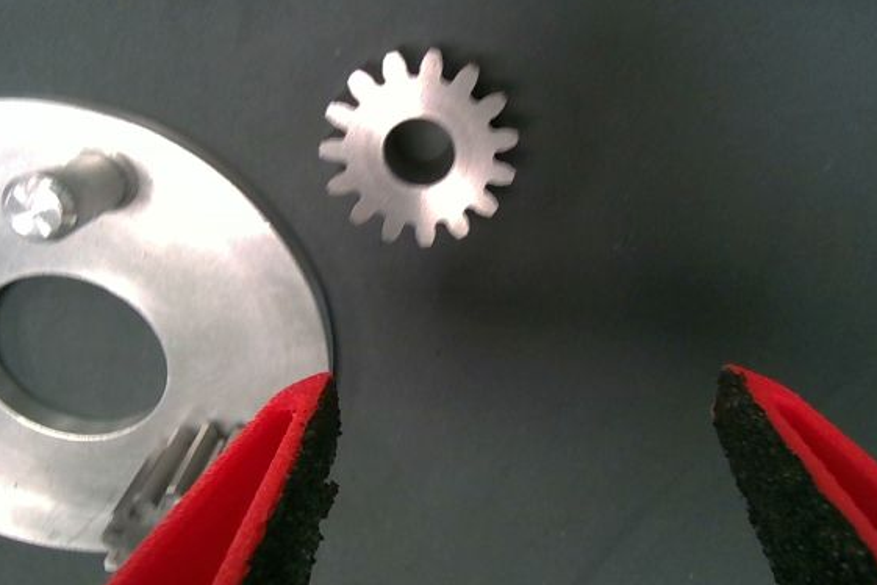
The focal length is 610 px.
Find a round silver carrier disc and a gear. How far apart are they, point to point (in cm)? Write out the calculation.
Round silver carrier disc: pixel (80, 194), depth ~ 12.4 cm
Gear: pixel (421, 100), depth ~ 12.5 cm
Difference in the image plane ~ 7.4 cm
Depth difference = 12.5 - 12.4 = 0.1 cm
Straight-line distance = sqrt(difference in the image plane**2 + depth difference**2) = sqrt(7.4**2 + 0.1**2) = 7.4 cm
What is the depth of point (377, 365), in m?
0.17
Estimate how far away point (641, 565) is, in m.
0.21
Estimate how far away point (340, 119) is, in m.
0.13
